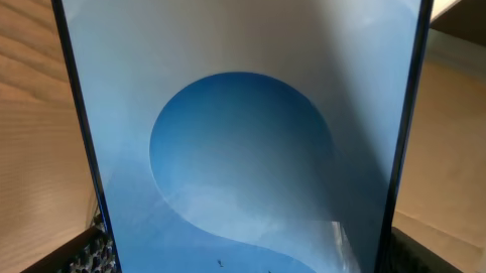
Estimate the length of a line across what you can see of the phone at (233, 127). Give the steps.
Real size ≈ 7.7 cm
Edge pixels: (81, 127), (407, 127)
Size in pixels = 407 - 81 = 326 px
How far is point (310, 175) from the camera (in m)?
0.08
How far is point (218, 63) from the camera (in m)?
0.07
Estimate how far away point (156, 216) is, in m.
0.09
